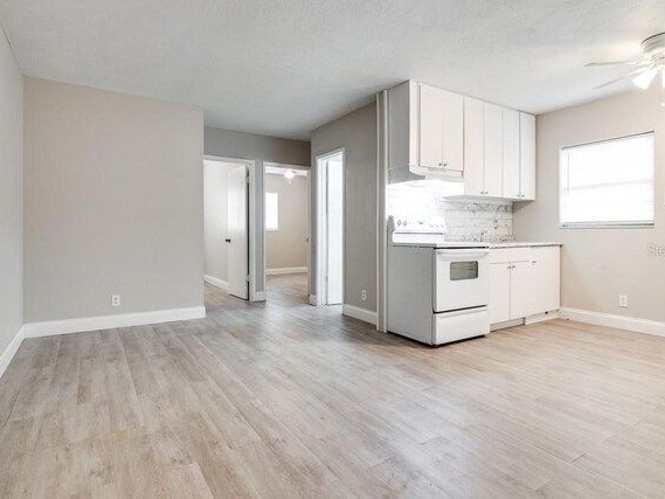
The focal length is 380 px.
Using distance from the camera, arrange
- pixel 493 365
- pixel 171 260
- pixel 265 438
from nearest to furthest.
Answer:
1. pixel 265 438
2. pixel 493 365
3. pixel 171 260

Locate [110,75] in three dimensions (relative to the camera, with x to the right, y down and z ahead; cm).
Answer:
(-206, -161, 359)

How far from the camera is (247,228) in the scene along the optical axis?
5.76 m

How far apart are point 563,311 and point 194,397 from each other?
412 cm

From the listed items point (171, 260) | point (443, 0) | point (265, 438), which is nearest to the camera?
point (265, 438)

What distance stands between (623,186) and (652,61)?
1469mm

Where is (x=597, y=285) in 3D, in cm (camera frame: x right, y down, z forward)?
(291, 40, 415)

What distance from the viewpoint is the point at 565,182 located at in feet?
14.6

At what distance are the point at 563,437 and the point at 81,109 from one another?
4.75 meters

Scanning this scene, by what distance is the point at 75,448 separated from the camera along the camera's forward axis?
1.78m

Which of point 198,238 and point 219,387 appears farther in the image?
point 198,238

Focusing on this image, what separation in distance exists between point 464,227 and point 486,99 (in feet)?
4.78

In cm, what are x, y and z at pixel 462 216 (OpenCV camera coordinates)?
(159, -40, 466)

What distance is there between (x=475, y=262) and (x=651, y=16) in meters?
2.12

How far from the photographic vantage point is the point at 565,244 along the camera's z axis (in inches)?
175

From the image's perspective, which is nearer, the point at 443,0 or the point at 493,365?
the point at 443,0

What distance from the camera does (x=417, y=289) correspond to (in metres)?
3.51

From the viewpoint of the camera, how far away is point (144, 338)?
364 centimetres

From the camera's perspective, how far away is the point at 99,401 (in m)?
2.29

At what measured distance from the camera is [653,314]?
3709mm

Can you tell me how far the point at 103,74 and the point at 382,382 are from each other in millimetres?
3640

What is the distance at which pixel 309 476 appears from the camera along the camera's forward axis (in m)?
1.56
